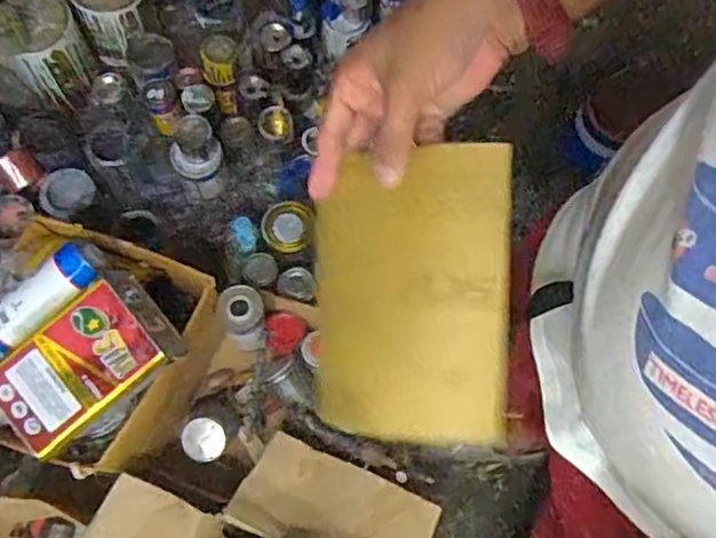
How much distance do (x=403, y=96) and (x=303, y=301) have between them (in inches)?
35.52

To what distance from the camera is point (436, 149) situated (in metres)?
0.423

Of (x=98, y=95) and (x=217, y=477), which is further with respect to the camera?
(x=98, y=95)

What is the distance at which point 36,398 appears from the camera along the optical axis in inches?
39.37

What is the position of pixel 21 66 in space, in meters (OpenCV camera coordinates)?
(-0.675, -0.404, 1.363)

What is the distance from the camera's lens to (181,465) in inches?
49.44

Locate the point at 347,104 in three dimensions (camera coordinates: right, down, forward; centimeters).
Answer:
(-0.7, -10.9, 45.0)

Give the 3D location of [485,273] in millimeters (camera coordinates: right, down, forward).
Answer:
(81, 3, 431)

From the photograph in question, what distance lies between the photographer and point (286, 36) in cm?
144.3

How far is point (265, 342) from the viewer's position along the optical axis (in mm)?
1275

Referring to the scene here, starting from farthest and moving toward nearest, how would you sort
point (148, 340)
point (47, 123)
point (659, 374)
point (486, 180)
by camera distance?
point (47, 123) → point (148, 340) → point (486, 180) → point (659, 374)

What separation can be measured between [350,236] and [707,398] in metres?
0.240

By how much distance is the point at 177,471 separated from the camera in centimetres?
125.2

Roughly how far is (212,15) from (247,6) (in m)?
0.077

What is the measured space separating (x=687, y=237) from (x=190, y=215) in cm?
125.9

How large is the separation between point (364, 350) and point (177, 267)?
76.7 cm

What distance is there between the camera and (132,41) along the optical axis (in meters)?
1.420

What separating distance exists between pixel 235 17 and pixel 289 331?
645 mm

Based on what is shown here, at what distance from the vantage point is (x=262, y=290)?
49.92 inches

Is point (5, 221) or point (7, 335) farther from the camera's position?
point (5, 221)

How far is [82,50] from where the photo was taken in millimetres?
1381

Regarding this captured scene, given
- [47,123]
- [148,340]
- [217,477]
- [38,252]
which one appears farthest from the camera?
[47,123]
